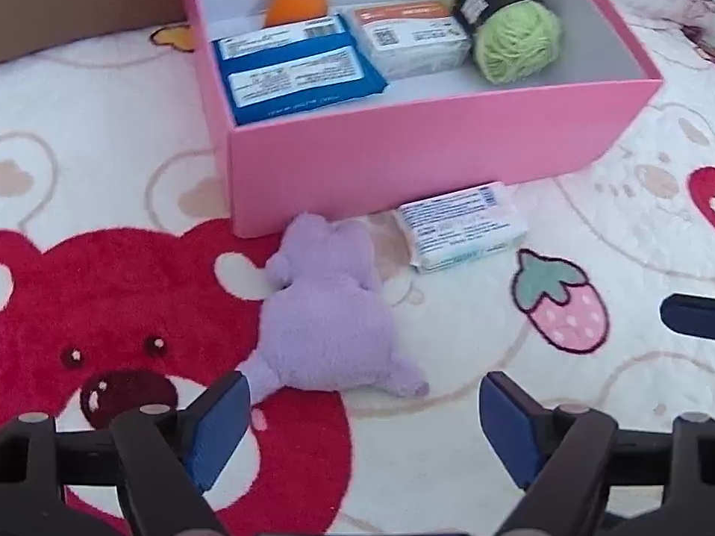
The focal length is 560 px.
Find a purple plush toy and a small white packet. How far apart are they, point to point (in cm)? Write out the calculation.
Purple plush toy: at (332, 326), depth ≈ 28.7 cm
Small white packet: at (459, 234), depth ≈ 34.3 cm
Gap in the image plane ≈ 9.1 cm
Depth gap = 34.3 - 28.7 = 5.6 cm
Straight-line distance = √(gap in the image plane² + depth gap²) = √(9.1² + 5.6²) = 10.7 cm
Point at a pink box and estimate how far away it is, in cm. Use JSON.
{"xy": [429, 158], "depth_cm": 31.7}
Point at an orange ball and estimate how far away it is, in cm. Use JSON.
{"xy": [296, 3], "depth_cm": 39.2}
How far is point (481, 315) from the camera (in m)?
0.341
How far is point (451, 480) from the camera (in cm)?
28.8
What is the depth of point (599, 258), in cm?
37.4
